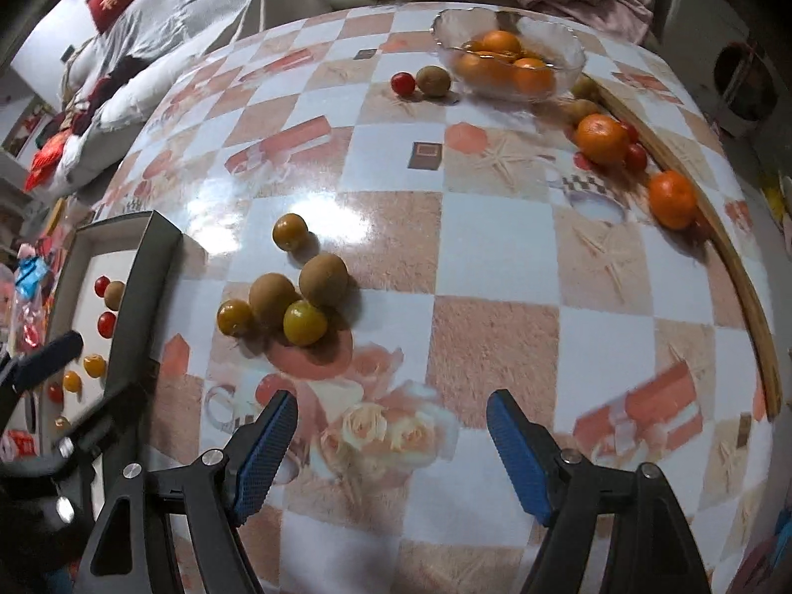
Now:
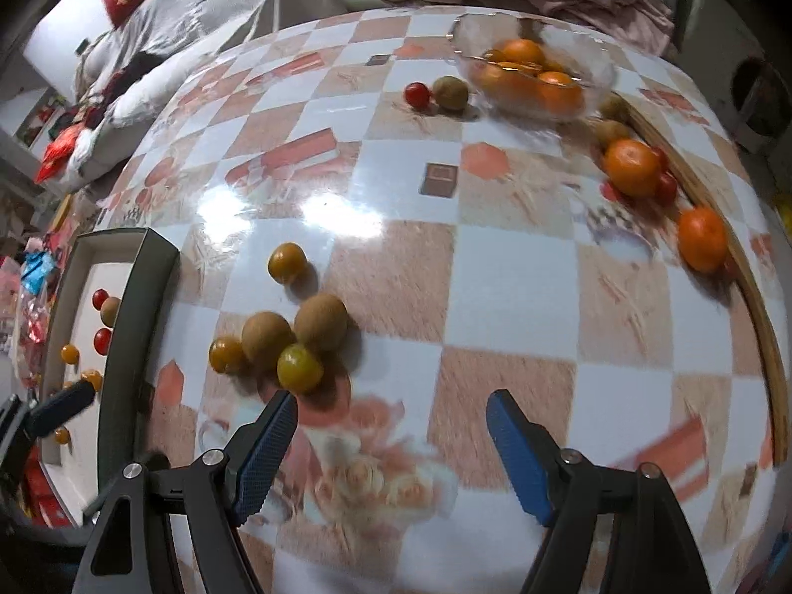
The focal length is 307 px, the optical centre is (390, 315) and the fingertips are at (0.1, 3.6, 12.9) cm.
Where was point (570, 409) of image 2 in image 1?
[557, 350]
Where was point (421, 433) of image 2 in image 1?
[420, 377]
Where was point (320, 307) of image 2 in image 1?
[323, 263]
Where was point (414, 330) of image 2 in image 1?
[408, 283]
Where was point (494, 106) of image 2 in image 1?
[473, 91]
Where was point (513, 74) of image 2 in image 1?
[489, 61]
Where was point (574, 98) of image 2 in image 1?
[546, 81]
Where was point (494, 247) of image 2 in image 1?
[477, 211]
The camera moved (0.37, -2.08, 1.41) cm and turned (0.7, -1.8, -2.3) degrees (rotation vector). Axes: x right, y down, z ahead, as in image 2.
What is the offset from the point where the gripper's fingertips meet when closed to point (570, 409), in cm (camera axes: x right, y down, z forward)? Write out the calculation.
In image 1: (557, 350)
Lens distortion: too large to triangulate
Depth ~ 11.9 cm
Right of the camera ~ 8.3 cm
Down from the camera ~ 4.4 cm
Offset = (right, down, depth) - fingertips = (8.3, 4.4, 11.9) - (0.1, 3.6, 12.9) = (8.2, 0.8, -1.0) cm
Is that point where the fingertips would close? no
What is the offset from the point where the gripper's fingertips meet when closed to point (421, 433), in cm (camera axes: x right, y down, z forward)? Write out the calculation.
In image 1: (420, 377)
Lens distortion: too large to triangulate
Depth ~ 13.0 cm
Right of the camera ~ 1.4 cm
Down from the camera ~ 5.3 cm
Offset = (right, down, depth) - fingertips = (1.4, 5.3, 13.0) - (0.1, 3.6, 12.9) = (1.3, 1.7, 0.1) cm
Is that point where the fingertips would close? maybe
